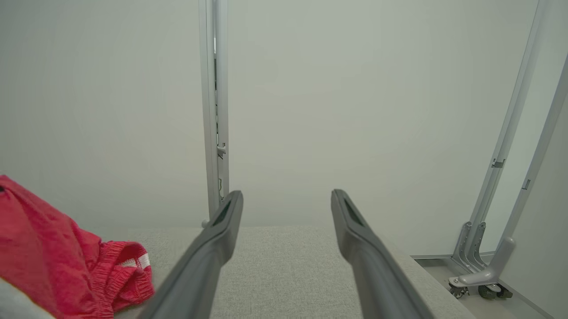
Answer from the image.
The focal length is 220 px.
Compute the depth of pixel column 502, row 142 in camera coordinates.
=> 751 mm
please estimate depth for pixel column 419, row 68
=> 665 mm
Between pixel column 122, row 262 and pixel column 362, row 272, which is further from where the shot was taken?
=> Pixel column 122, row 262
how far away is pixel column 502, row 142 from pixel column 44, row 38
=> 1448 mm
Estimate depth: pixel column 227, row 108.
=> 652 mm
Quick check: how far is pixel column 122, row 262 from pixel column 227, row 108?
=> 491 mm
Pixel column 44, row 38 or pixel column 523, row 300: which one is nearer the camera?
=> Pixel column 44, row 38
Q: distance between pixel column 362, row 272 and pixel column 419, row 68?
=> 804 mm
